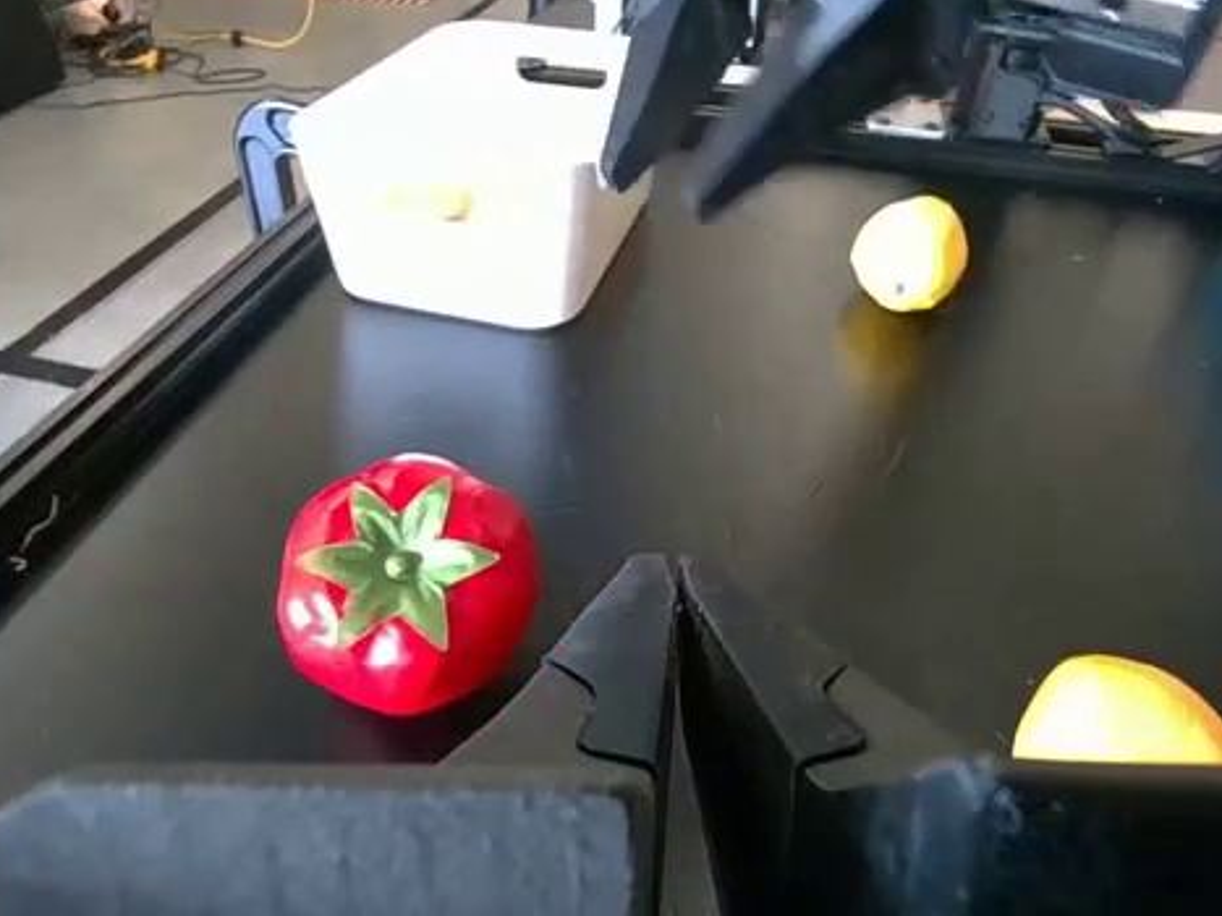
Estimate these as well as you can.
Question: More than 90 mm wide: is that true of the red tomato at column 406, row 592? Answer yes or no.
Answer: no

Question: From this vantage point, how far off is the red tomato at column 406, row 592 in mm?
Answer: roughly 209 mm

